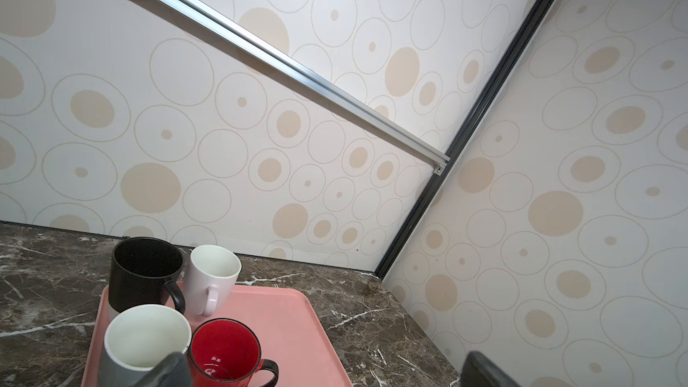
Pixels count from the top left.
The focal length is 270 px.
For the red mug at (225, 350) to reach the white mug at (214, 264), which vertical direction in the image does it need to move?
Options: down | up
up

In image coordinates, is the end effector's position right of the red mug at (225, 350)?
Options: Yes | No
Yes

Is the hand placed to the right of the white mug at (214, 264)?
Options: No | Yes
Yes

